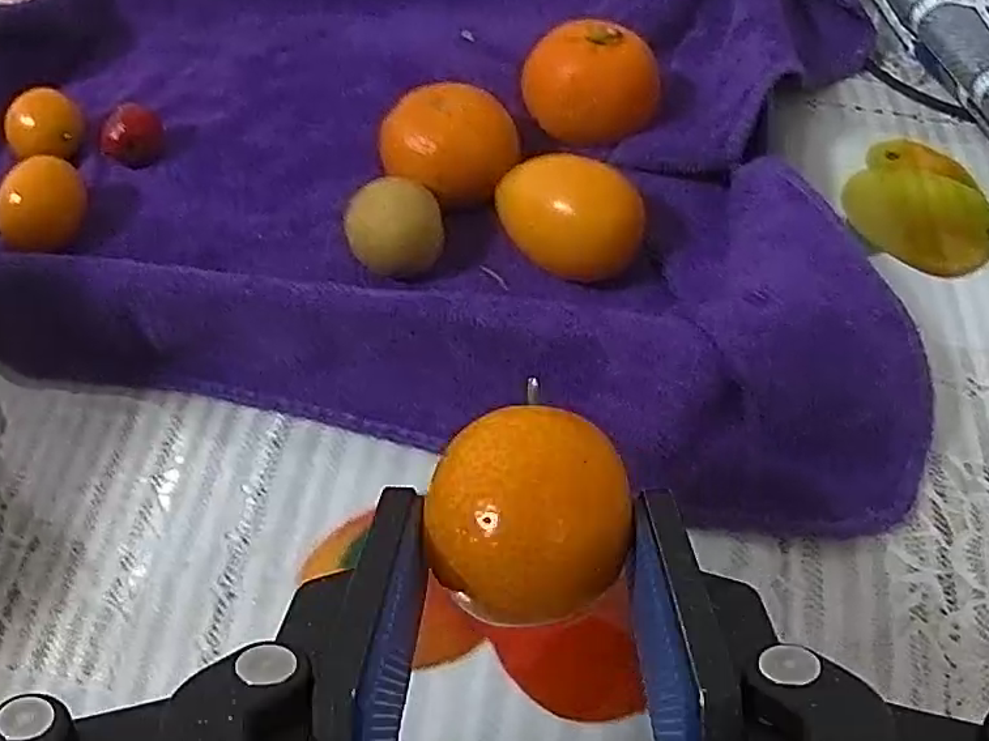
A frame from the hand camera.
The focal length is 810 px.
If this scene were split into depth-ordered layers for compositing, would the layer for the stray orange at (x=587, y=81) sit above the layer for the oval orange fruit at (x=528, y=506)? no
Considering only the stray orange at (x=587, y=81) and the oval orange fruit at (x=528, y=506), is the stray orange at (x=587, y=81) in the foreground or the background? the background
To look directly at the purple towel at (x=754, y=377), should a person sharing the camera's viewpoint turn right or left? right
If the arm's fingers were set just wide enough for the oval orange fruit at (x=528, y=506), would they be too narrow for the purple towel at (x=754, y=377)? yes
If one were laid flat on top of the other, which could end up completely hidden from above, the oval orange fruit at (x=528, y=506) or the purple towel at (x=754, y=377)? the oval orange fruit
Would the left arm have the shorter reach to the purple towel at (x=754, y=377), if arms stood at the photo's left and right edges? no
